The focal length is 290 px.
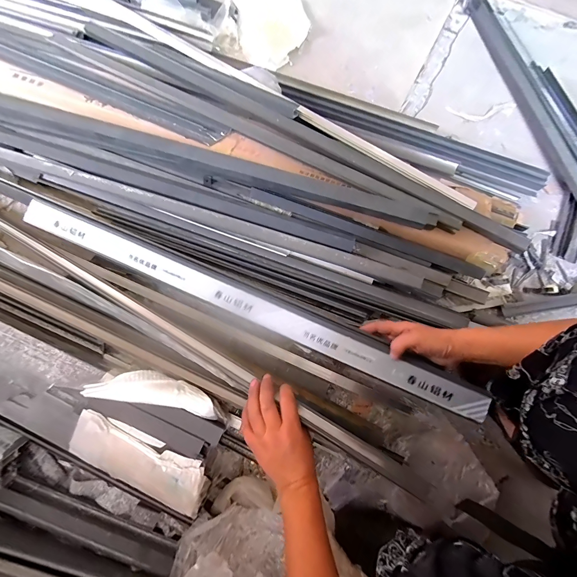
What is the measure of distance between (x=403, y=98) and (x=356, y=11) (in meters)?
0.284

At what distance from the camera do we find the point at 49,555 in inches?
17.26

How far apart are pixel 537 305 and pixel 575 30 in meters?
0.755

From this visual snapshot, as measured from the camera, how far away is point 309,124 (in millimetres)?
599

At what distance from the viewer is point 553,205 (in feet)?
2.079

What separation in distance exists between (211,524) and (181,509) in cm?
5.2

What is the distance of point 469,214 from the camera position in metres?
0.544

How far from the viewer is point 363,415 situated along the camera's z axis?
0.537 meters

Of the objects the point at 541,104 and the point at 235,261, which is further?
the point at 541,104

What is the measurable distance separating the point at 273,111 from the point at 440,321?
0.525 meters

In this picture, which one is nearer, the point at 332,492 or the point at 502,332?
the point at 502,332

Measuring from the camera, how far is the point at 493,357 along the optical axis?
0.405 meters

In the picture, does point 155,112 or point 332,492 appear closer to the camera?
point 332,492

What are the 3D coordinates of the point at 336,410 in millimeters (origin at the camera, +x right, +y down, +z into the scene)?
(83, 210, 502)

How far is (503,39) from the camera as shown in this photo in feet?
2.381

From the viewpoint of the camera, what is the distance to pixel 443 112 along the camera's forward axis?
69.5cm

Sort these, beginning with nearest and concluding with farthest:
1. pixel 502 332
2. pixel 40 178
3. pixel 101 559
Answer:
pixel 502 332
pixel 101 559
pixel 40 178

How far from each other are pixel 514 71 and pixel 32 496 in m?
1.312

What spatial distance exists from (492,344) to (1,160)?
991 mm

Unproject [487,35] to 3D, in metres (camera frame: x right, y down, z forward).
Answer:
(0.504, -0.639, 0.737)

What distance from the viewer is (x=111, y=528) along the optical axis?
0.470 meters

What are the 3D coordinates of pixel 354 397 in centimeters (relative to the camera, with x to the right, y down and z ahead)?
(12.3, 20.4, 54.6)

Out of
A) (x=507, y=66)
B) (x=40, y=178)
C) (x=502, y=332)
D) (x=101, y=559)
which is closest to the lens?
(x=502, y=332)
